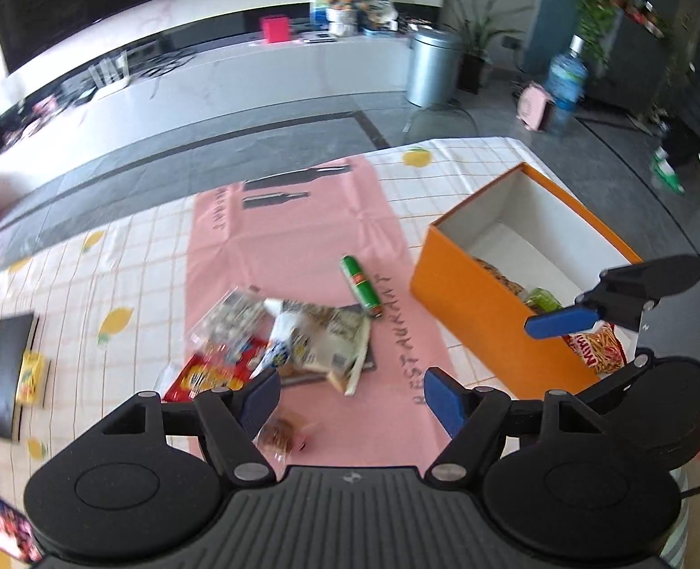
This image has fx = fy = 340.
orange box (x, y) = (476, 286)
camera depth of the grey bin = 50.5 inches
